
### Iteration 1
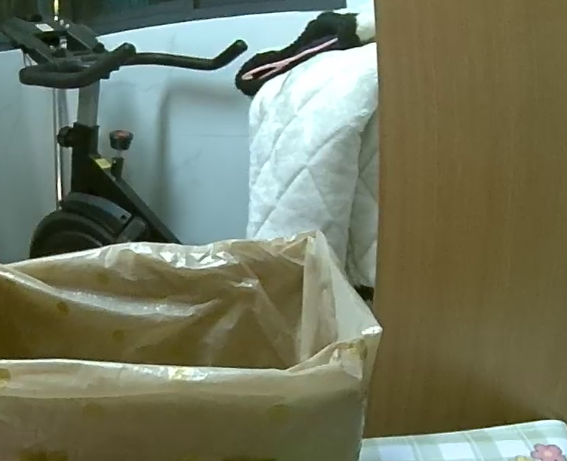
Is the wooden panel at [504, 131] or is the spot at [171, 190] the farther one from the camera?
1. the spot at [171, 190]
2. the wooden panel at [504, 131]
1
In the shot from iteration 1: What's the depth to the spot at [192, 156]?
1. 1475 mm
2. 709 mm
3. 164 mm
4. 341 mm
1
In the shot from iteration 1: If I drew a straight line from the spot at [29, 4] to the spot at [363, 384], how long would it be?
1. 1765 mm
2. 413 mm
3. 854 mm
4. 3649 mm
1

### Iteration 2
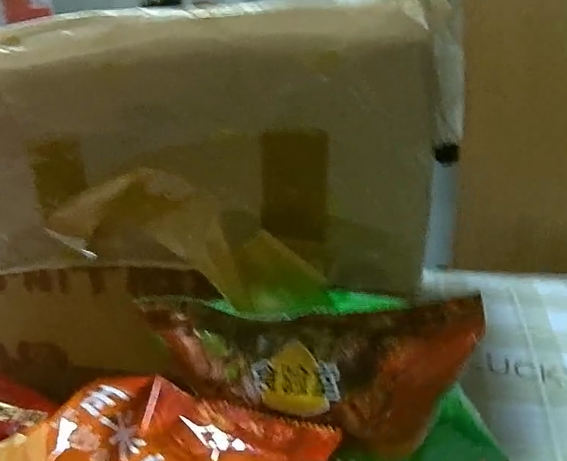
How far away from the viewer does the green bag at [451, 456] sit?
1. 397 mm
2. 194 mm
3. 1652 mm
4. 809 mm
2
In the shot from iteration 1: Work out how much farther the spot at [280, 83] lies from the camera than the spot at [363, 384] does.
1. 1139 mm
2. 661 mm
2

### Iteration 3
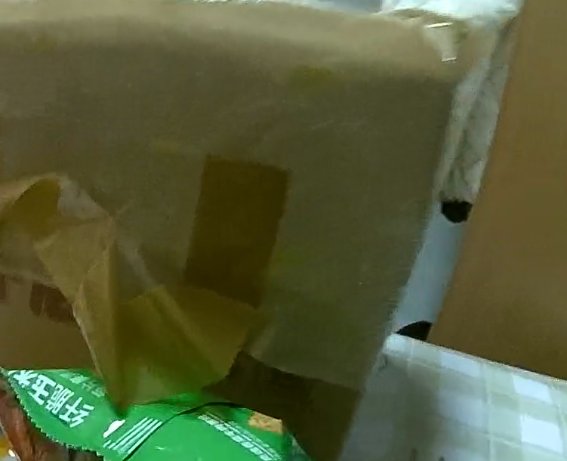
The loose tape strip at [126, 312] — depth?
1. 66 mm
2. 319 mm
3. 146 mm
3
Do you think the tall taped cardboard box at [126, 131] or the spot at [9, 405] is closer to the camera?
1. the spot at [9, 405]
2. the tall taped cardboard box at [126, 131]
1

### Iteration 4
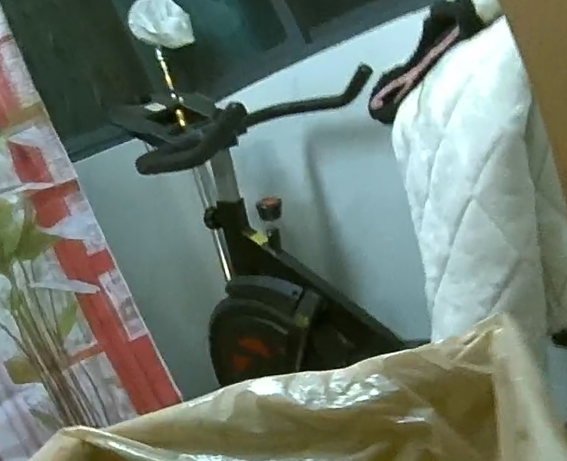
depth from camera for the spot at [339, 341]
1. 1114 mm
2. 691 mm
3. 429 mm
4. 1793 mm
1
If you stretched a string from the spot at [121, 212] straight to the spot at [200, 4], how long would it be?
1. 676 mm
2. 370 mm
1
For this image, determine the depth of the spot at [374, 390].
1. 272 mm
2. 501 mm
1
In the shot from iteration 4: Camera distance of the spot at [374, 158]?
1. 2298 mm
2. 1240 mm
2
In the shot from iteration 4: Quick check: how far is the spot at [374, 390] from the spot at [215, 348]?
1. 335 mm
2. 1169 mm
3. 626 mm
2
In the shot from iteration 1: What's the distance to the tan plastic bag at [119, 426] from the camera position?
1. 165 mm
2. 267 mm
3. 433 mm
2
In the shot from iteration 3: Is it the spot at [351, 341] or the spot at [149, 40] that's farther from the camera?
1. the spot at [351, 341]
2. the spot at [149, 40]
1
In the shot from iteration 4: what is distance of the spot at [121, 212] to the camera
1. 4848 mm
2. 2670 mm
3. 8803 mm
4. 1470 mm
4
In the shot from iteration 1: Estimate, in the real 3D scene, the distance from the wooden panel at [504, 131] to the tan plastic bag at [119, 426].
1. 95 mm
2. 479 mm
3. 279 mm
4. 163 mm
2
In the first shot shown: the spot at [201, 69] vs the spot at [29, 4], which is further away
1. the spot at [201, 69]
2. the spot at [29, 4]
2
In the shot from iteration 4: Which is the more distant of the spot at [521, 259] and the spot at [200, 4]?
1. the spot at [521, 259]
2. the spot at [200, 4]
2
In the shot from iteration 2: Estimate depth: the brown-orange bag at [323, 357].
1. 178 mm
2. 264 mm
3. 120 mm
1
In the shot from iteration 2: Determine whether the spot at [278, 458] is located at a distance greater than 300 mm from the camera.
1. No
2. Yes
1
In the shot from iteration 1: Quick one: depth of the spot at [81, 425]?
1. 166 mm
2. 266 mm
2
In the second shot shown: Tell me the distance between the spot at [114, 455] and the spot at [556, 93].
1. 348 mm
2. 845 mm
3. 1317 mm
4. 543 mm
4
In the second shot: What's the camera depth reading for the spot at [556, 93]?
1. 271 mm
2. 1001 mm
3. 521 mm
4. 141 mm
3
